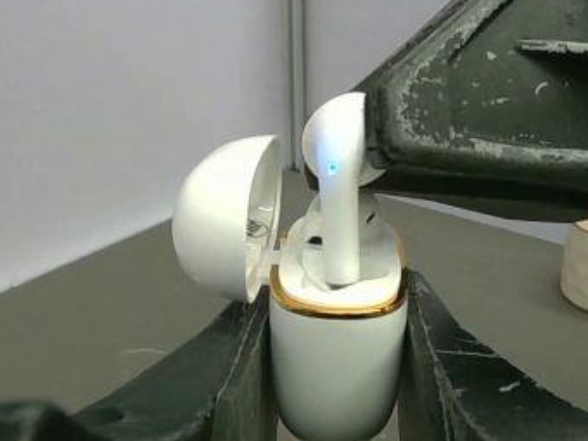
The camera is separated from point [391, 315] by 10.4 cm.
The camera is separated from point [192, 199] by 10.6 cm.
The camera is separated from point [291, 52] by 102.1 cm.
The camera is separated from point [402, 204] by 91.3 cm.
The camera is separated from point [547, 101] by 11.9 cm.
